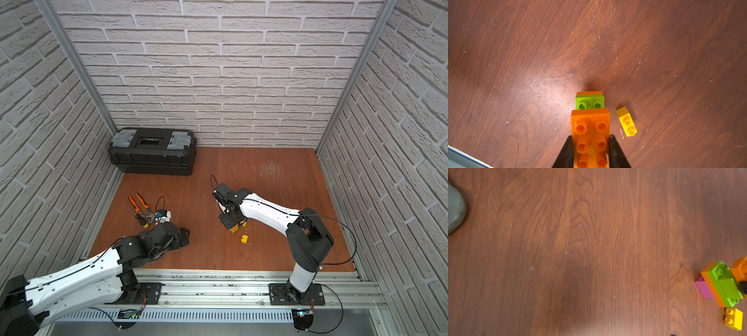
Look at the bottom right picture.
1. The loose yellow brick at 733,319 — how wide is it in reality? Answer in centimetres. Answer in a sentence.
A grasp on the loose yellow brick at 733,319 requires a jaw opening of about 3.3 cm.
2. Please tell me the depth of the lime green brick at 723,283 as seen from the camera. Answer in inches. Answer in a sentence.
The lime green brick at 723,283 has a depth from the camera of 8.5 in.
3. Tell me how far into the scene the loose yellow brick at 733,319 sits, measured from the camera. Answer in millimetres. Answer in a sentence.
The loose yellow brick at 733,319 lies at roughly 241 mm from the camera.
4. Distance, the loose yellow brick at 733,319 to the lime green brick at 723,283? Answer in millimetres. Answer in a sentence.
distance from the loose yellow brick at 733,319 to the lime green brick at 723,283 is roughly 79 mm
